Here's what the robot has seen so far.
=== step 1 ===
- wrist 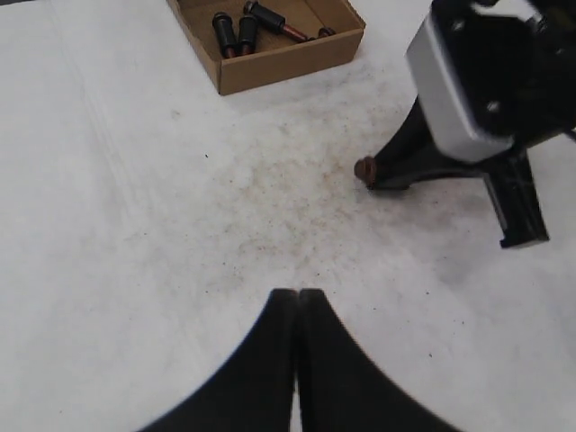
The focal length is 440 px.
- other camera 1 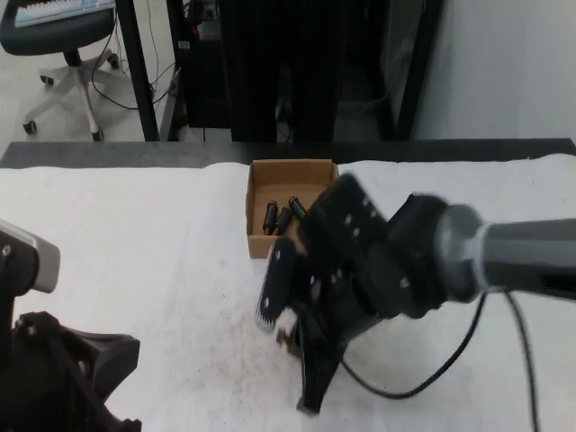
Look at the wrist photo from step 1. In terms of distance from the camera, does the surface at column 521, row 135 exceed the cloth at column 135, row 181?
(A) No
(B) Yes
(A) No
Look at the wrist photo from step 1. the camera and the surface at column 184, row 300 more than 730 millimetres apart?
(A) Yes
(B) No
(B) No
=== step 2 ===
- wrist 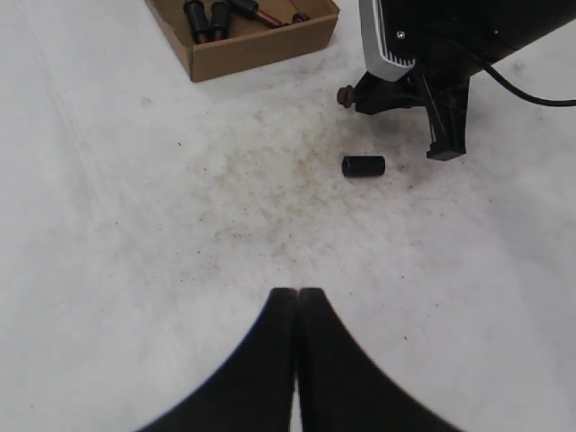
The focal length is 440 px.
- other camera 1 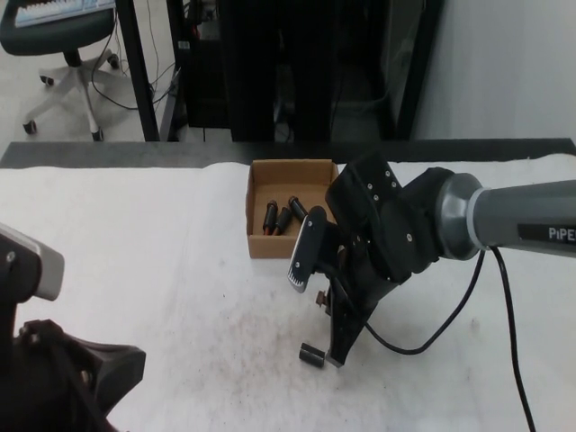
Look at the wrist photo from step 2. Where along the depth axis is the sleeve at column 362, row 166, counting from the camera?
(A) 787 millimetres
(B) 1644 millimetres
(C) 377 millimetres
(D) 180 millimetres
(C) 377 millimetres
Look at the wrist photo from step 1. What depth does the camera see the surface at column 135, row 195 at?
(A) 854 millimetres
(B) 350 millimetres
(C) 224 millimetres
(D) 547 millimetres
(B) 350 millimetres
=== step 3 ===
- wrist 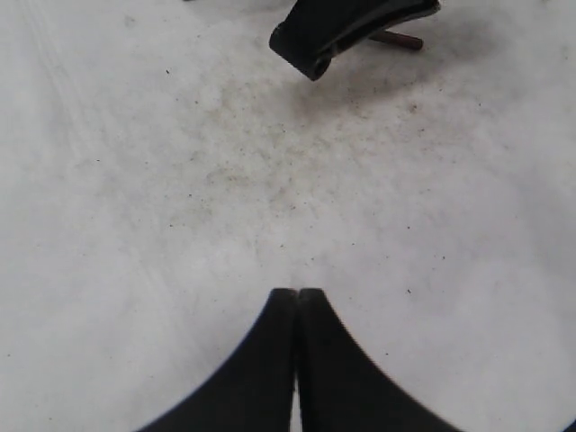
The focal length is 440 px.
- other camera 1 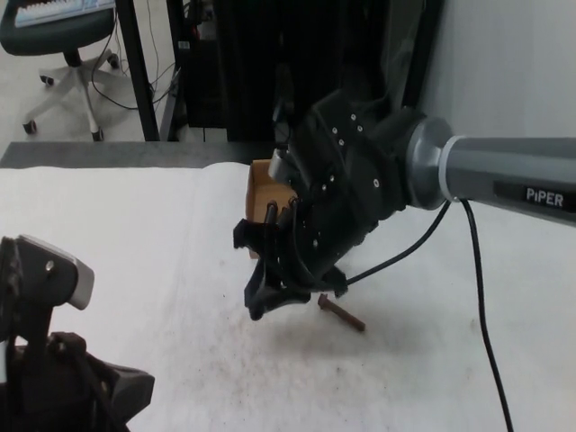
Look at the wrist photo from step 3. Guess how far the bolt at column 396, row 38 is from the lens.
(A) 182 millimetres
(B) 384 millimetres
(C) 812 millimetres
(B) 384 millimetres
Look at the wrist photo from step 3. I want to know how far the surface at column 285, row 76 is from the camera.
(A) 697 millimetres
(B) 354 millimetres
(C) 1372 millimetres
(B) 354 millimetres
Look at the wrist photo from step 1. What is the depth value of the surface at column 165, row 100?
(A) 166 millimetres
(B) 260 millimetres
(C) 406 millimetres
(C) 406 millimetres
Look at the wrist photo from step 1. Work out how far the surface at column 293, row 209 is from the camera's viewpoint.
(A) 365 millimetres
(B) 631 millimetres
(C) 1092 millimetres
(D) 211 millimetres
(A) 365 millimetres
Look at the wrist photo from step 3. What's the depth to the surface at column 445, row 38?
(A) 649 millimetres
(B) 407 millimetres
(B) 407 millimetres
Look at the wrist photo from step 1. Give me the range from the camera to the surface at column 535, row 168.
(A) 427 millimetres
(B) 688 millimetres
(A) 427 millimetres
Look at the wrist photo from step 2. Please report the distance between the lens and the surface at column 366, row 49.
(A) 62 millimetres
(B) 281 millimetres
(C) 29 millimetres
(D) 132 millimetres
(B) 281 millimetres
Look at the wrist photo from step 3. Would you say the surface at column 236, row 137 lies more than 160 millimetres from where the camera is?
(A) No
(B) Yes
(B) Yes
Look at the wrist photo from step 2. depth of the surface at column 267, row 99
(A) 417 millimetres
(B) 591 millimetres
(A) 417 millimetres
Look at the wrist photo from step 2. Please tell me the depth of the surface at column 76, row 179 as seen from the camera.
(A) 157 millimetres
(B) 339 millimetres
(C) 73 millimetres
(B) 339 millimetres
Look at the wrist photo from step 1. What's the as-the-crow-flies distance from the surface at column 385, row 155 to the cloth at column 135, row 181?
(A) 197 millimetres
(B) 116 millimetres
(A) 197 millimetres
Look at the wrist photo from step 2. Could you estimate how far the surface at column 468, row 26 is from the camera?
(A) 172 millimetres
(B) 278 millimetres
(B) 278 millimetres
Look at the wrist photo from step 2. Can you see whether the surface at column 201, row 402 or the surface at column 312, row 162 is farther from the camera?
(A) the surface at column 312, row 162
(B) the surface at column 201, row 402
(A) the surface at column 312, row 162
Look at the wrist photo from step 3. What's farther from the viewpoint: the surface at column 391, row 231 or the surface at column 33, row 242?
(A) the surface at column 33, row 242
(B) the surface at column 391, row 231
(B) the surface at column 391, row 231
